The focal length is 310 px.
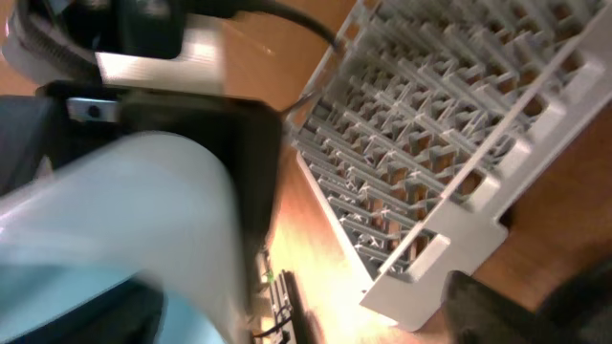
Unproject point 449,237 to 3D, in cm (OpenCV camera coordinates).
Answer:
(14.4, 6.5, 30.3)

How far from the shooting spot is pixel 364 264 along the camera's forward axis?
1.354 ft

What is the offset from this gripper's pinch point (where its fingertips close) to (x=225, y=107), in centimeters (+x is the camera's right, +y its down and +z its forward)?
(-3.5, -6.4, 4.6)

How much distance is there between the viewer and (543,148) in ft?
0.907

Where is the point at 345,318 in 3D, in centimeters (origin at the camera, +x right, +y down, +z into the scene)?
(6.3, 21.9, 46.1)

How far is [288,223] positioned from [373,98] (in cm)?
33.8

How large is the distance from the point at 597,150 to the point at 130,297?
38.2 cm

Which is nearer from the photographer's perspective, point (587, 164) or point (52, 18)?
point (52, 18)

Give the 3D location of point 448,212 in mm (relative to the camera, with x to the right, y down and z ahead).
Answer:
(135, 38, 288)

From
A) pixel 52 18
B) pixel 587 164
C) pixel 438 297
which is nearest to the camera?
pixel 52 18

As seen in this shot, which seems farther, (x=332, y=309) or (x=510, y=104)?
(x=332, y=309)

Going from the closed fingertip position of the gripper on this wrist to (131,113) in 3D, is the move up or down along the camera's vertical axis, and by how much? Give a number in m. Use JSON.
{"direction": "up", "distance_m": 0.060}

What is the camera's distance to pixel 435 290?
0.335 meters

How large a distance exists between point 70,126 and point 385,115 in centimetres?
49.3

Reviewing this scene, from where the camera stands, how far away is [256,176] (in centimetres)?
12.3

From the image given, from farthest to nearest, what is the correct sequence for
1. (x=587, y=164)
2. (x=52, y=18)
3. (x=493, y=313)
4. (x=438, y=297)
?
(x=438, y=297) → (x=587, y=164) → (x=52, y=18) → (x=493, y=313)

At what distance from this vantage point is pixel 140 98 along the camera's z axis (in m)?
0.136

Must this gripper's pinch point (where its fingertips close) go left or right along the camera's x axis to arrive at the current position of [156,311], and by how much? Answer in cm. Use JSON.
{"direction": "left", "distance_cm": 4.2}

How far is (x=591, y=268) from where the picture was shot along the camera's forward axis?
0.794 ft

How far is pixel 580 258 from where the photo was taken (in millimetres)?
265

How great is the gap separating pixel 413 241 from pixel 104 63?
289 mm

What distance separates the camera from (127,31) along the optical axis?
122 millimetres

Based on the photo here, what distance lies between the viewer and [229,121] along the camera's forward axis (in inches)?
5.40

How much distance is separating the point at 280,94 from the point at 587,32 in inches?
25.27

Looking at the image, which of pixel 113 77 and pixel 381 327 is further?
pixel 381 327

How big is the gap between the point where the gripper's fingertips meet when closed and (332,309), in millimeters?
441

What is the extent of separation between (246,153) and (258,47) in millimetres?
683
